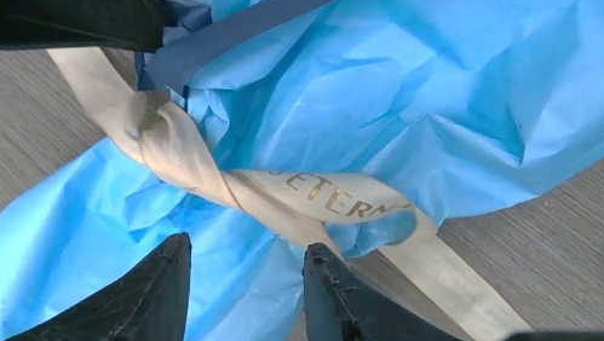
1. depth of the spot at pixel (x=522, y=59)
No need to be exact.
That's 18 cm.
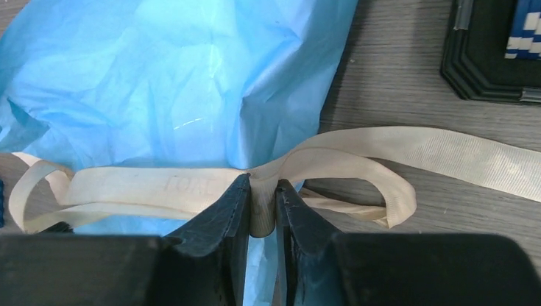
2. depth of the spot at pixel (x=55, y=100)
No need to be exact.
That's 20 cm.
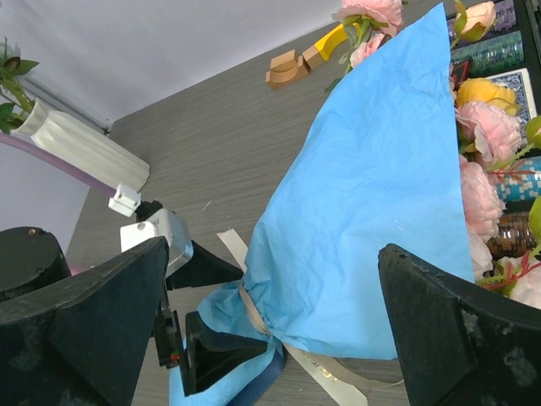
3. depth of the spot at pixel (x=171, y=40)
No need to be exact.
That's 76 cm.
